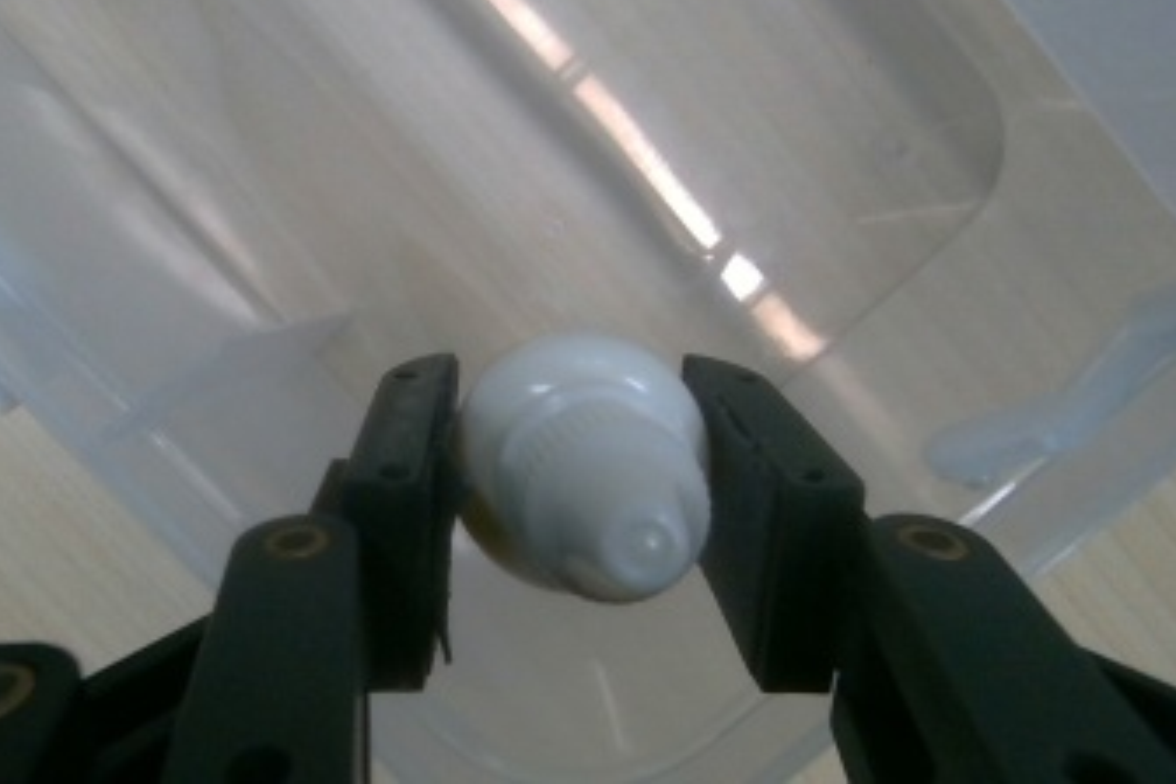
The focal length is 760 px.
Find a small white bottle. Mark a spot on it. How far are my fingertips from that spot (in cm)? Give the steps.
Where the fingertips would meet: at (555, 408), depth ≈ 11.2 cm
Small white bottle: at (586, 467), depth ≈ 7.5 cm
Forward = object depth - fingertip depth = 7.5 - 11.2 = -3.7 cm
Right of the fingertips ≈ 0.0 cm
Down from the fingertips ≈ 0.4 cm
Distance = sqrt(forward^2 + right^2 + down^2) = sqrt((-3.7)^2 + 0.0^2 + 0.4^2) = 3.7 cm
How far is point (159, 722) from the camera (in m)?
0.06
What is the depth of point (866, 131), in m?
0.20
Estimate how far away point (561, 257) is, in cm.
20.5
